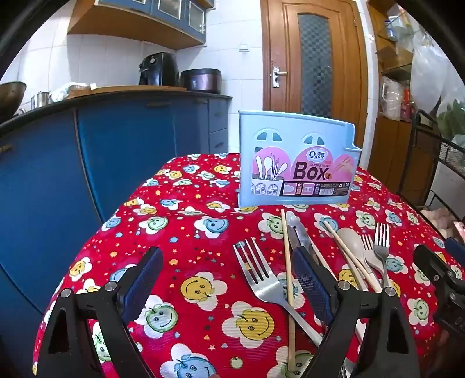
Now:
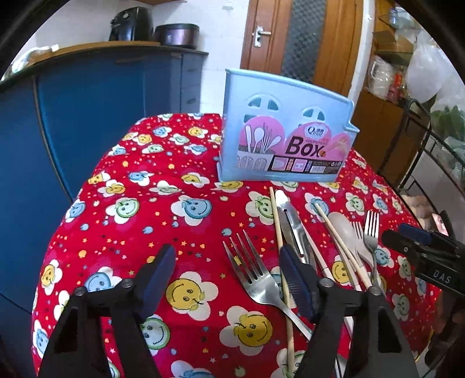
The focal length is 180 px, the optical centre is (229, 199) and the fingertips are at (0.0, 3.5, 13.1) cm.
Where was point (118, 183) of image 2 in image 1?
[151, 206]
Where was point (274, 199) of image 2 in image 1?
[284, 218]
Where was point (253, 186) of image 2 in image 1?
[266, 209]
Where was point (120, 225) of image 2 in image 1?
[150, 235]
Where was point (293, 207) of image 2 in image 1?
[302, 225]
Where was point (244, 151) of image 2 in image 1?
[257, 179]
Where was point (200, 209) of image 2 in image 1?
[219, 225]
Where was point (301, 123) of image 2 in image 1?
[303, 149]
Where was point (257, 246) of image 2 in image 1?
[266, 255]
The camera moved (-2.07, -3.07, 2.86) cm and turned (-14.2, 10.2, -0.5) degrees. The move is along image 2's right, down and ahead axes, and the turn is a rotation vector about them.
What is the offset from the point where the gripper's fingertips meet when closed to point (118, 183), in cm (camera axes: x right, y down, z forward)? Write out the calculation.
Same point in image 1: (151, 206)
Lens distortion: too large to triangulate
Depth by eye ≈ 20.7 cm
Right of the camera ≈ -14.8 cm
Down from the camera ≈ -2.2 cm
Offset = (right, down, depth) − fingertips = (-14.8, -2.2, 20.7) − (0.0, 3.5, 13.1) = (-14.8, -5.7, 7.6) cm
Between the fingers? no
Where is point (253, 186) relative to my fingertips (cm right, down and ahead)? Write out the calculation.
Same point in image 1: (266, 209)
Lens distortion: small
Corrected for the turn = (266, 209) rotated by (14.2, -10.2, 0.5) degrees = (234, 164)
Disparity in y = 164 − 186 = -22 px
Pixels from centre = 164 − 199 = -35 px
Depth = (focal length × move down − pixels from centre × move ahead) ÷ disparity = (180 × (-3.07) − (-35) × 2.86) ÷ (-22) = (-552.6 − (-100.1)) ÷ (-22) = -452.5 ÷ (-22) = 20.6 cm
Right of the camera = (x − centre x) × depth ÷ focal length = (253 − 229) × 20.6 ÷ 180 = 2.7 cm
Down from the camera = (y − centre y) × depth ÷ focal length = (186 − 199) × 20.6 ÷ 180 = -1.5 cm
Offset = (right, down, depth) − fingertips = (2.7, -1.5, 20.6) − (0.0, 3.5, 13.1) = (2.7, -5.0, 7.5) cm
Between the fingers? no
